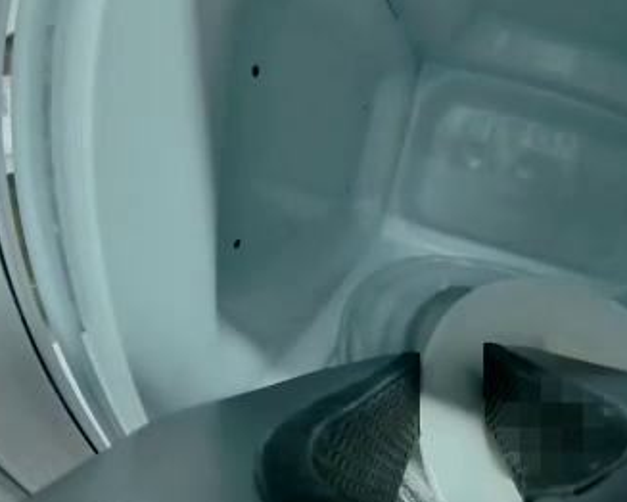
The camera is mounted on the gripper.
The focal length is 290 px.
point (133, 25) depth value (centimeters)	3
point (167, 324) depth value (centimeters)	7
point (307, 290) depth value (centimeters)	17
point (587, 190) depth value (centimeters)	20
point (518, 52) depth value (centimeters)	15
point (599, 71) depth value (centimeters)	12
